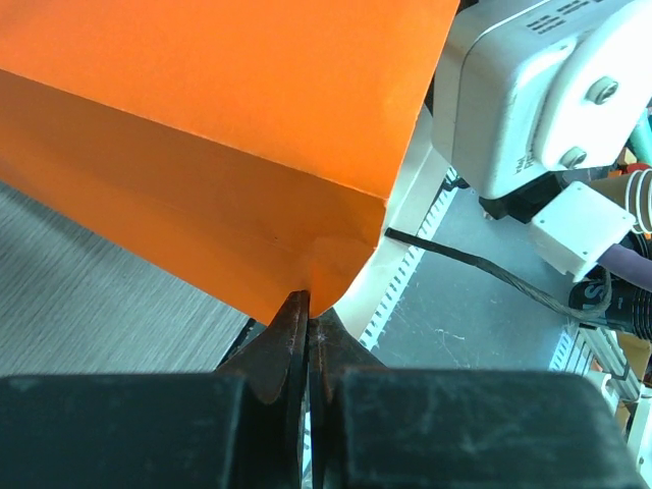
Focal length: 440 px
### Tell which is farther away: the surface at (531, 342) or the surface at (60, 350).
The surface at (531, 342) is the farther one.

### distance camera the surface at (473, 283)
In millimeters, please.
Its depth is about 549 millimeters.

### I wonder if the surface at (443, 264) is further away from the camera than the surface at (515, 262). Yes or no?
No

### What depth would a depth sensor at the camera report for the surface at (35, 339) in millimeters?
Its depth is about 268 millimeters.

